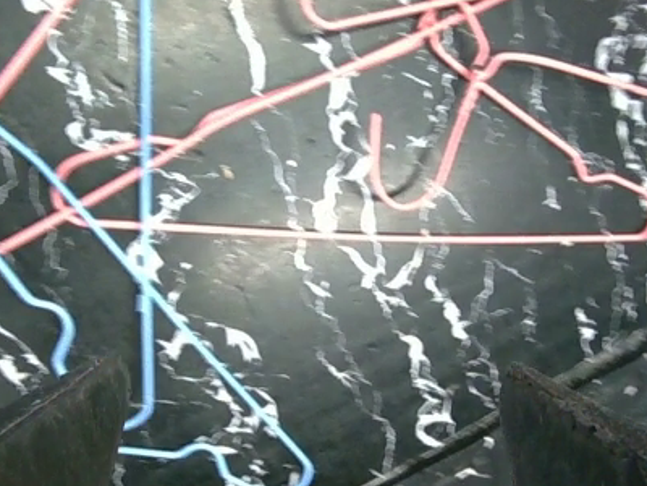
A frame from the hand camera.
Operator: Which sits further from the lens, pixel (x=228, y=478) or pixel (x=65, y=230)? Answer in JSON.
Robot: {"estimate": "pixel (x=228, y=478)"}
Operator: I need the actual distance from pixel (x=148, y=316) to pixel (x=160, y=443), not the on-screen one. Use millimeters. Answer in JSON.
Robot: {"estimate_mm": 80}
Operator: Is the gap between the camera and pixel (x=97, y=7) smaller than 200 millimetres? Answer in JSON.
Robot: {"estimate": false}
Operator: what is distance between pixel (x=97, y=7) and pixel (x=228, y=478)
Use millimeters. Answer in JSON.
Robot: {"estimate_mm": 277}
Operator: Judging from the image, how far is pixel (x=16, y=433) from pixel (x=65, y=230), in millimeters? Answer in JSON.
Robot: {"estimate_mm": 254}
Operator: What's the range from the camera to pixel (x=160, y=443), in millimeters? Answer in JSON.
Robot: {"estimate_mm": 370}
